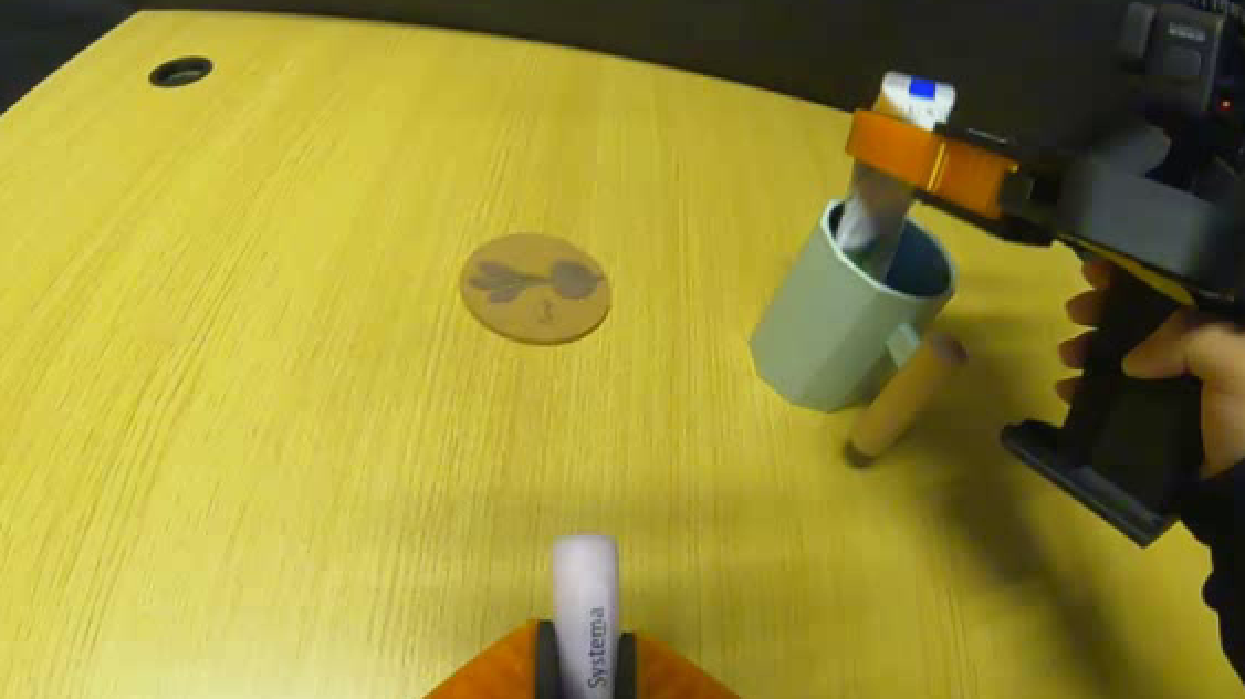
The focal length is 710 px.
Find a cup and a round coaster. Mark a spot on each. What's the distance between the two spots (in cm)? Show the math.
Cup: pixel (837, 332), depth ≈ 33.5 cm
Round coaster: pixel (534, 282), depth ≈ 39.6 cm
Offset in the image plane ≈ 15.8 cm
Depth offset = 39.6 - 33.5 = 6.1 cm
Distance = sqrt(offset in the image plane^2 + depth offset^2) = sqrt(15.8^2 + 6.1^2) = 16.9 cm
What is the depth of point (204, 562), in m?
0.248
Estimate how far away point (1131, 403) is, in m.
0.196
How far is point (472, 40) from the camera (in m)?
0.582
